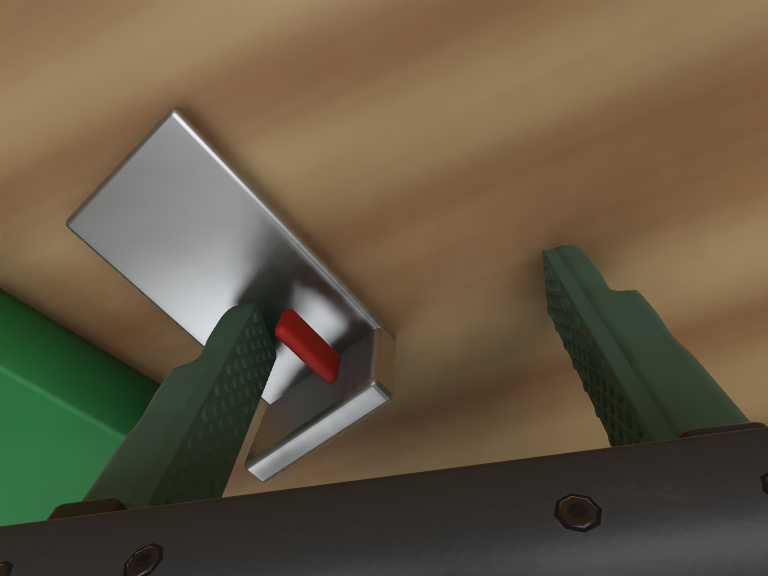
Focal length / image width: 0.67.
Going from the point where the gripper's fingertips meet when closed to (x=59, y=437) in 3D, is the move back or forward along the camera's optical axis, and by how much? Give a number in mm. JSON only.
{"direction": "forward", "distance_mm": 34}

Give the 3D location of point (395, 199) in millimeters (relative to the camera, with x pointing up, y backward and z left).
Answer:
(25, -145, -3)

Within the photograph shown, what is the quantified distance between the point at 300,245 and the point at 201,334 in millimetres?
45

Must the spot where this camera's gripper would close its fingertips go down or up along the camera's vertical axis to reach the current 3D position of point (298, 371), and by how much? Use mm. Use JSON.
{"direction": "down", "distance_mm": 21}

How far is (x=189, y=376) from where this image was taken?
12.2 cm

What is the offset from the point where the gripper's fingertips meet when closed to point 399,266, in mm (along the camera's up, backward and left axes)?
(12, -1, 0)

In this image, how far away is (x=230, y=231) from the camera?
0.476ft

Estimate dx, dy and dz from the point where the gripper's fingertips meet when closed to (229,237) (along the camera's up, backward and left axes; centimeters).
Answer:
(2.0, 0.7, 4.8)

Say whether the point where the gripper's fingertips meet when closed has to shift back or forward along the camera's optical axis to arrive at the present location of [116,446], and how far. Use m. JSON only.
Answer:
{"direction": "forward", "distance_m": 0.034}

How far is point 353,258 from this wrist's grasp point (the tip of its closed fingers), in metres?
0.020

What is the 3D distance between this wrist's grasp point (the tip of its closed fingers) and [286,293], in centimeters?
3.4

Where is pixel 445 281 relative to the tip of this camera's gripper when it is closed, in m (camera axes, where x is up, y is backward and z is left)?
(0.007, -0.002, -0.013)

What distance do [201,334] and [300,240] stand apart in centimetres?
4.5

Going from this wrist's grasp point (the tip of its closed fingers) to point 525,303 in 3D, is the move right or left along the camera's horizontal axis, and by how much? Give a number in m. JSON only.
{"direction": "right", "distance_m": 0.038}

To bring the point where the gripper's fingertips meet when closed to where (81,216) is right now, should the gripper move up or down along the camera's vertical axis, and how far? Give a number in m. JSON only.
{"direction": "up", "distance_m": 0.025}

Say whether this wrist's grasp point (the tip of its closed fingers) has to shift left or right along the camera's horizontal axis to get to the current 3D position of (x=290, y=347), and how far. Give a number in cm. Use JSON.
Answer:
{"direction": "left", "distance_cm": 2.9}

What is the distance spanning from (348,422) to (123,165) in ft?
0.298

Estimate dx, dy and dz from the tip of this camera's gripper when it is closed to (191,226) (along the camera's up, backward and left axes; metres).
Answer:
(0.023, 0.008, 0.059)

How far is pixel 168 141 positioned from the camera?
0.135 metres

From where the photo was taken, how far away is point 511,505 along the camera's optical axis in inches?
2.26
